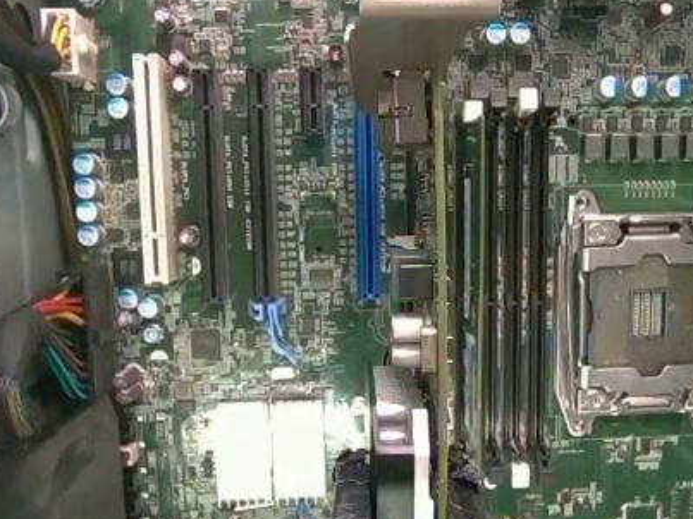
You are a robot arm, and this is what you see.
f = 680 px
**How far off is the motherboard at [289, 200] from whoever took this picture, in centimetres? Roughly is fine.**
Approximately 27 cm.

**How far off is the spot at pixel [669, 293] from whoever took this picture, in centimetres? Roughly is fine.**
Approximately 27 cm.

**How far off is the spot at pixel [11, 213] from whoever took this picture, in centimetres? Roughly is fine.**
Approximately 24 cm.

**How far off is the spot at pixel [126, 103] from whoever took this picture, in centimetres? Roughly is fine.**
Approximately 26 cm.

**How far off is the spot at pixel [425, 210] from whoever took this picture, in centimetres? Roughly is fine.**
Approximately 27 cm.

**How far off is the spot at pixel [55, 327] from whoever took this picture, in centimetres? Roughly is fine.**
Approximately 24 cm.

